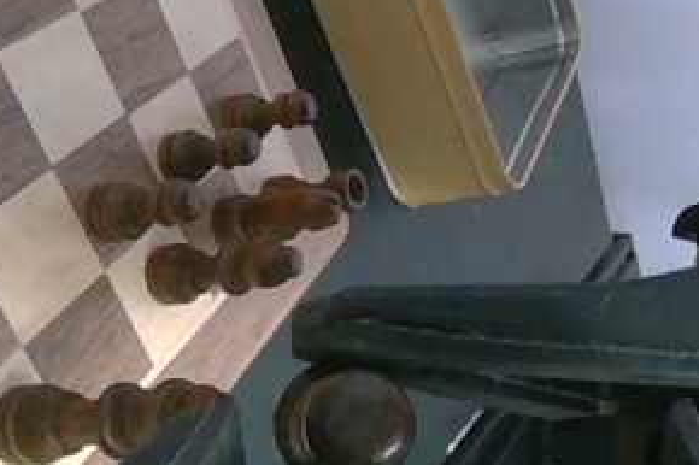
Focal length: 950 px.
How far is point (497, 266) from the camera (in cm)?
53.8
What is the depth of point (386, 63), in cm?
39.9
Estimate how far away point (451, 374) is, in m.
0.115
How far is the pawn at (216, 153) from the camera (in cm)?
27.4
